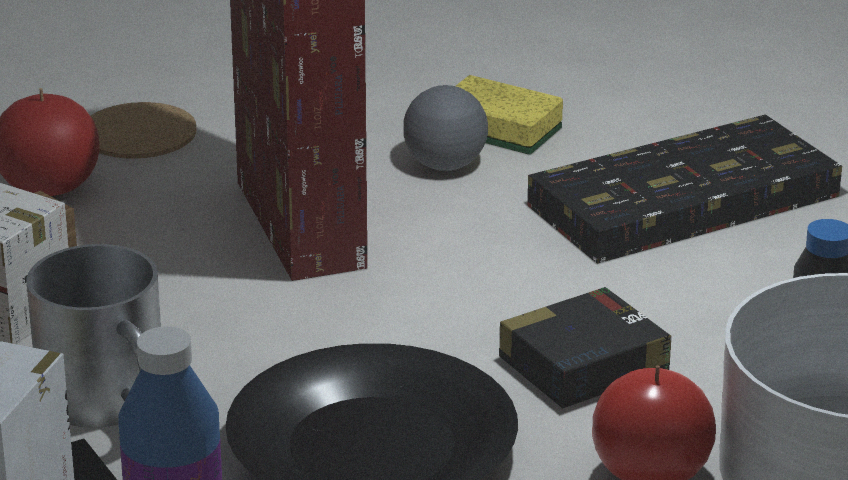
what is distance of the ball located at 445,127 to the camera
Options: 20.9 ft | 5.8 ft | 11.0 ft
5.8 ft
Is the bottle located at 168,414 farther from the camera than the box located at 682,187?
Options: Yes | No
No
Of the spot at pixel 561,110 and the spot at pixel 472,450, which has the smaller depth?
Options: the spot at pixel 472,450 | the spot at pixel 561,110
the spot at pixel 472,450
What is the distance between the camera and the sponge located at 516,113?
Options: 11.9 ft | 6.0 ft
6.0 ft
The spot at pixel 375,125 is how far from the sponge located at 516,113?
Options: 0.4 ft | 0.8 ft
0.4 ft
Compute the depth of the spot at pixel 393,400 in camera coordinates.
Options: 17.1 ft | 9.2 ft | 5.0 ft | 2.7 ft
5.0 ft
